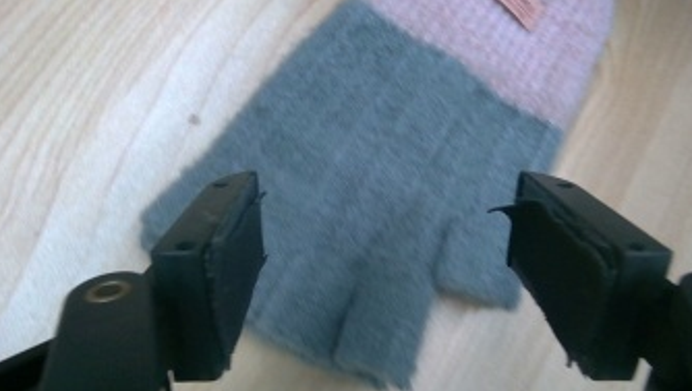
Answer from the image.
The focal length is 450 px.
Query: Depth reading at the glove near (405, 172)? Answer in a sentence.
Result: As far as I can tell, the glove near (405, 172) is 6.2 in from the camera.
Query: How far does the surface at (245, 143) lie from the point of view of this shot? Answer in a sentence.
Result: Seen from the camera, the surface at (245, 143) lies at a depth of 6.1 in.
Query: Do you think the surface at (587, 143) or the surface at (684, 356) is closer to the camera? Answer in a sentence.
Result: Of the surface at (587, 143) and the surface at (684, 356), the shallower in depth is the surface at (684, 356).
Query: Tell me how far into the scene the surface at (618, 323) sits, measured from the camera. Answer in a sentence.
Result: Along the camera's viewing axis, the surface at (618, 323) is 2.9 in out.
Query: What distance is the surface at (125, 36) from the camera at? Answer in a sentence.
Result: The surface at (125, 36) is at a depth of 6.6 in.
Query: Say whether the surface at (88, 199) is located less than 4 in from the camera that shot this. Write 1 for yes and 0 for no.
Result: 0
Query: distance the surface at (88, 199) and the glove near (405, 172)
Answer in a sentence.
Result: A straight line from the surface at (88, 199) to the glove near (405, 172) would be 4.2 in long.
